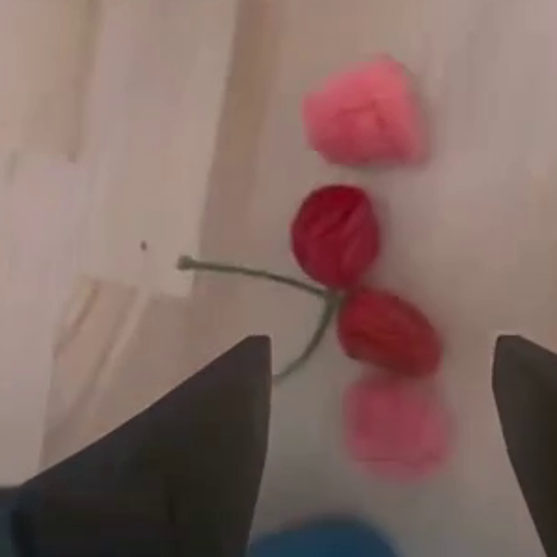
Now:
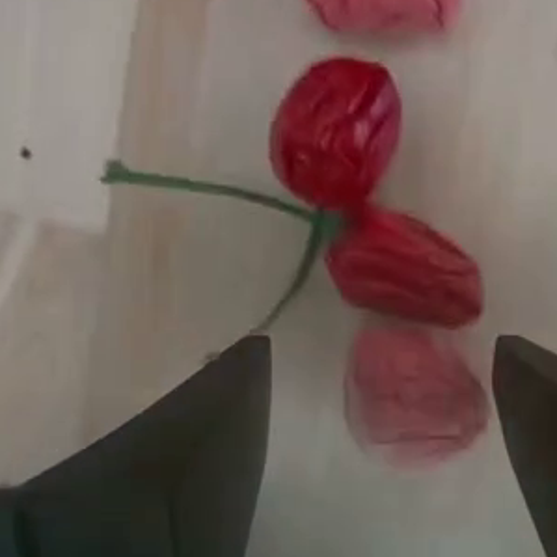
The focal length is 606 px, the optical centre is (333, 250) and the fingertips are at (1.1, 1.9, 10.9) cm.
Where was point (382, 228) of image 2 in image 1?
[369, 303]
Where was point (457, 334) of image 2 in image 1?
[422, 381]
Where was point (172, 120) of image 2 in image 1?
[235, 226]
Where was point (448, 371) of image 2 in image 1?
[414, 409]
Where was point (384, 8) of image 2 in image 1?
[356, 154]
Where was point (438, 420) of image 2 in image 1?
[406, 446]
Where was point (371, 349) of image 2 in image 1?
[362, 391]
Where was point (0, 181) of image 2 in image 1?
[128, 265]
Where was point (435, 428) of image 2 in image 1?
[403, 453]
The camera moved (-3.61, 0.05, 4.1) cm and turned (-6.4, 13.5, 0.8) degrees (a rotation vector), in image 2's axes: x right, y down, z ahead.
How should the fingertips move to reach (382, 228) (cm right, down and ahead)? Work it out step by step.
In image 1: (369, 303)
Lens distortion: small
Corrected for the turn = (369, 303) rotated by (6.4, -13.5, -0.8) degrees = (225, 236)
Parallax in x = 225 − 382 = -157 px
Pixels from centre = 225 − 333 = -108 px
Depth = (focal length × move right − pixels from centre × move ahead) ÷ parallax = (606 × (-3.61) − (-108) × 4.1) ÷ (-157) = (-2187.66 − (-442.8)) ÷ (-157) = -1744.86 ÷ (-157) = 11.1 cm
Right of the camera = (x − centre x) × depth ÷ focal length = (382 − 333) × 11.1 ÷ 606 = 0.9 cm
Down from the camera = (y − centre y) × depth ÷ focal length = (228 − 250) × 11.1 ÷ 606 = -0.4 cm
Offset = (right, down, depth) − fingertips = (0.9, -0.4, 11.1) − (1.1, 1.9, 10.9) = (-0.2, -2.3, 0.2) cm
If I closed now, would that point be between the fingertips? no
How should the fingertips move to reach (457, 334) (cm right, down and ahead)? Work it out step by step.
In image 1: (422, 381)
Lens distortion: small
Corrected for the turn = (422, 381) rotated by (6.4, -13.5, -0.8) degrees = (279, 310)
Parallax in x = 279 − 457 = -178 px
Pixels from centre = 279 − 333 = -54 px
Depth = (focal length × move right − pixels from centre × move ahead) ÷ parallax = (606 × (-3.61) − (-54) × 4.1) ÷ (-178) = (-2187.66 − (-221.4)) ÷ (-178) = -1966.26 ÷ (-178) = 11.0 cm
Right of the camera = (x − centre x) × depth ÷ focal length = (457 − 333) × 11.0 ÷ 606 = 2.3 cm
Down from the camera = (y − centre y) × depth ÷ focal length = (334 − 250) × 11.0 ÷ 606 = 1.5 cm
Offset = (right, down, depth) − fingertips = (2.3, 1.5, 11.0) − (1.1, 1.9, 10.9) = (1.2, -0.4, 0.1) cm
If I closed now, would that point be between the fingertips? yes
